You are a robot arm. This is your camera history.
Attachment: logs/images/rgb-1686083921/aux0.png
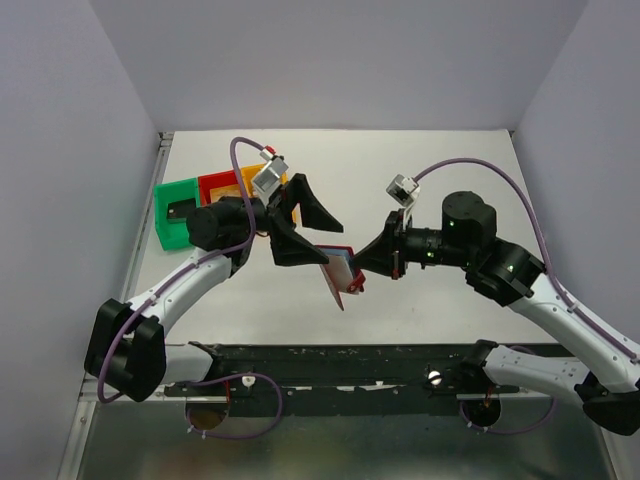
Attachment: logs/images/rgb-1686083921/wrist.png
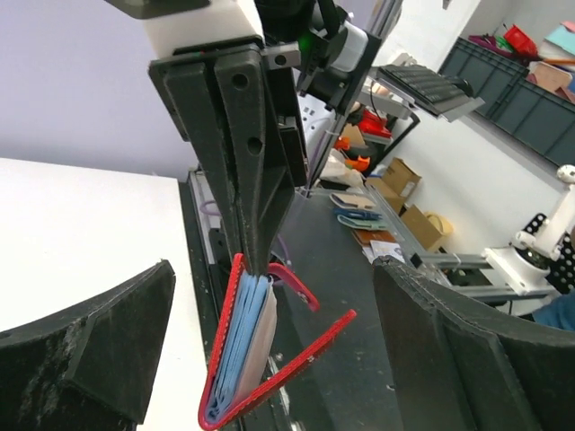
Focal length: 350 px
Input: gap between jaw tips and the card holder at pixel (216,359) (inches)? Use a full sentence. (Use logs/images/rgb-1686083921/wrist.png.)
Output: The straight-line distance between the gripper tips and the card holder at pixel (216,359) is 2.0 inches.
